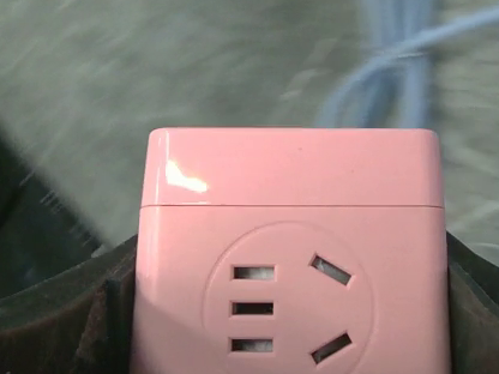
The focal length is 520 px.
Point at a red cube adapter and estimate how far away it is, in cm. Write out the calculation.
Pixel: (292, 333)
Opposite edges: (137, 286), (446, 286)
Span in the image = 446 - 137 = 309 px
Actual span: about 5.7 cm
Distance from the camera = focal length * actual span / span in the image = 520 * 5.7 / 309 = 9.6 cm
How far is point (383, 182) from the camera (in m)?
0.096
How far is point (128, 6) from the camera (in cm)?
37.4
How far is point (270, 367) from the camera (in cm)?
9.2
